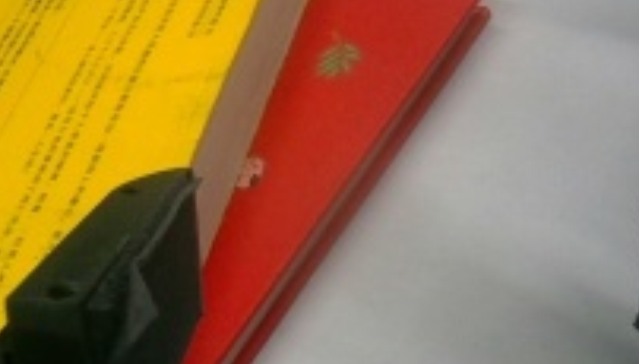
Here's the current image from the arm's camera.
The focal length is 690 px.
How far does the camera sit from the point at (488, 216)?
14.3 centimetres
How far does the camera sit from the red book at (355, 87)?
16.7 centimetres
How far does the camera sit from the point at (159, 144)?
16.5 centimetres
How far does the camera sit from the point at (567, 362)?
12.1 centimetres
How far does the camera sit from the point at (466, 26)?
17.1 centimetres
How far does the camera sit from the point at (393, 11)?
17.4 centimetres
